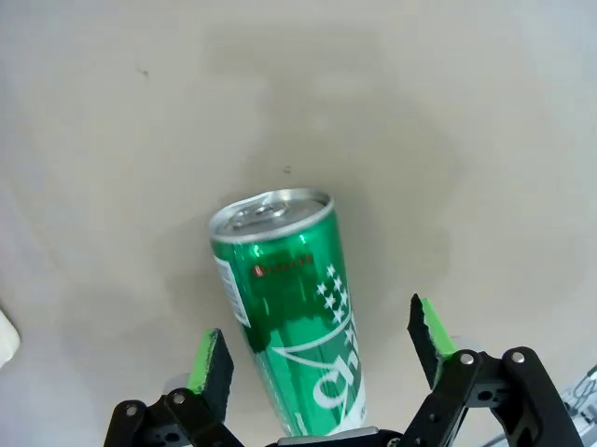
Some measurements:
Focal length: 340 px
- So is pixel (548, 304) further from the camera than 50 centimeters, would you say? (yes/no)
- No
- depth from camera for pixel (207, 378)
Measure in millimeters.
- 103 millimeters
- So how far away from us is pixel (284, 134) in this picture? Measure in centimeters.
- 14.8 centimeters
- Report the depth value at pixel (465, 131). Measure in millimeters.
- 155 millimeters
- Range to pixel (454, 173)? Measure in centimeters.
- 16.3 centimeters
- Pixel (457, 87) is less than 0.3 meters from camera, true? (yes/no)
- Yes
